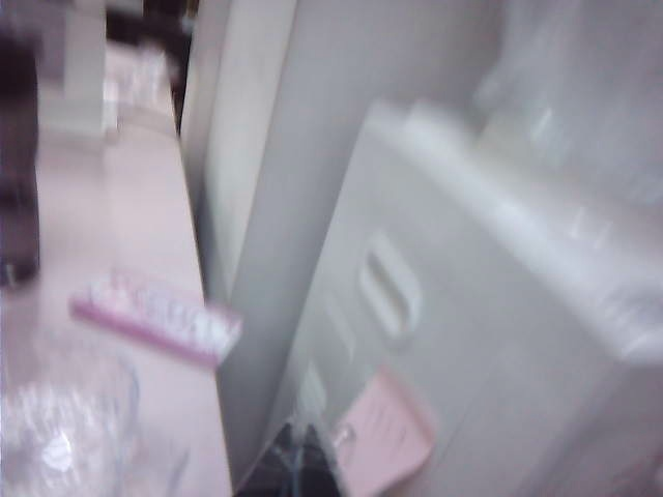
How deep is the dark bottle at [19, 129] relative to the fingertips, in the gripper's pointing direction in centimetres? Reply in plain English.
The along-axis distance from the fingertips to the dark bottle at [19, 129] works out to 26.6 centimeters.

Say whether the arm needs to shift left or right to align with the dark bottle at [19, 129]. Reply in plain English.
The side of the gripper that the dark bottle at [19, 129] is on is the left.

